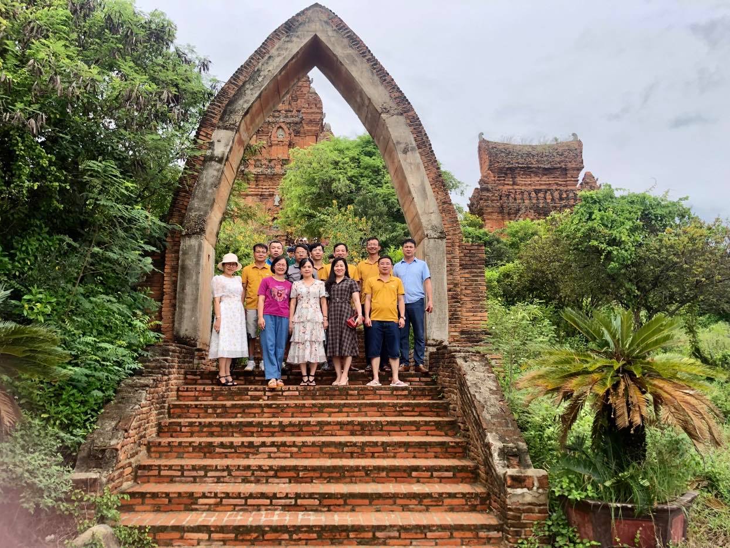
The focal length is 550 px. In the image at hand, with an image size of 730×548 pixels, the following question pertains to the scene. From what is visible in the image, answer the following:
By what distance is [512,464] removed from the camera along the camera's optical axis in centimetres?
491

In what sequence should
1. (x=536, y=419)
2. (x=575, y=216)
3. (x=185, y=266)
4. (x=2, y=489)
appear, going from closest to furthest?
(x=2, y=489), (x=536, y=419), (x=185, y=266), (x=575, y=216)

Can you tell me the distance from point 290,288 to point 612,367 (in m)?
3.80

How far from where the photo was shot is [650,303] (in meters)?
14.6

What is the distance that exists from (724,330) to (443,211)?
13.2 metres

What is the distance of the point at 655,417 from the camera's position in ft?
16.1

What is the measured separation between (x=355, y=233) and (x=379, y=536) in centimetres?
1324

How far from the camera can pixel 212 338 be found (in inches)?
266

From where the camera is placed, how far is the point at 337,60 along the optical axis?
9.26 metres

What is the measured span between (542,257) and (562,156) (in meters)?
14.8

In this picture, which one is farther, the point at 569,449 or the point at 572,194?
the point at 572,194

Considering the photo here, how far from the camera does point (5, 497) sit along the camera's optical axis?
4295 millimetres

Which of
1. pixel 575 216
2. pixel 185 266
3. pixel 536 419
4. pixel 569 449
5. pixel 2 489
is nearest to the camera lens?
pixel 2 489

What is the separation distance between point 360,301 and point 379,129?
3.72 meters

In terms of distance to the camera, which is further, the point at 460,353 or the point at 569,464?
the point at 460,353

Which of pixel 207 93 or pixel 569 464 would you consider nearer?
pixel 569 464

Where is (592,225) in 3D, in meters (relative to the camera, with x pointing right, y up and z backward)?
(6.11, 1.29, -14.63)

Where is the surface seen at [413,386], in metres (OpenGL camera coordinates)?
(0.60, -1.39, -6.75)

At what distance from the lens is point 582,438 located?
17.0 feet

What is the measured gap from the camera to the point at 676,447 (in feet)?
16.8

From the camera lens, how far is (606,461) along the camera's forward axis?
491cm

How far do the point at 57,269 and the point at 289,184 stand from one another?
55.5 feet

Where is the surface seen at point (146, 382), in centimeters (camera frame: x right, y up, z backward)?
(-239, -118, -596)
